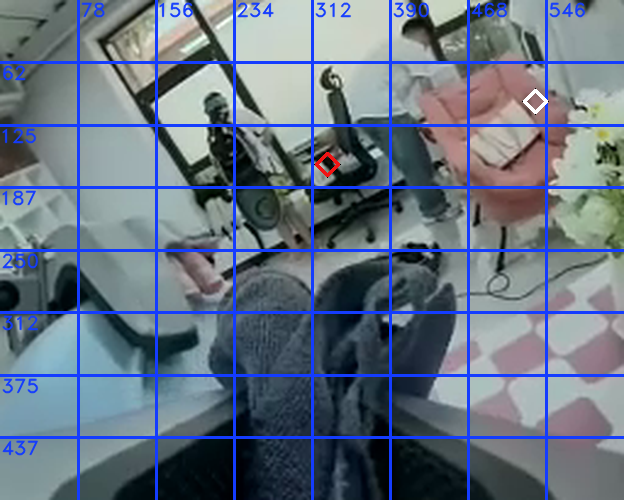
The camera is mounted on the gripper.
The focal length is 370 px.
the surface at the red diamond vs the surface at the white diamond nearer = the surface at the white diamond
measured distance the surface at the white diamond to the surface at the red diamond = 1.41m
